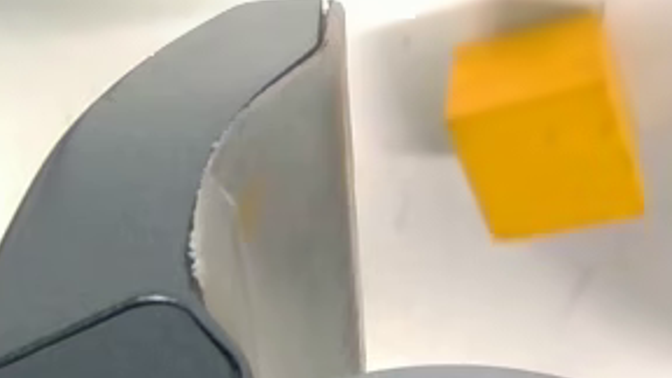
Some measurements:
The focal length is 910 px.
Q1. Give me the width of the yellow cube, please. In cm, please.
A1. 4.2 cm.

Q2. Tell me how far into the scene the yellow cube sits, measured from the camera. In cm, please.
A2. 21.9 cm.

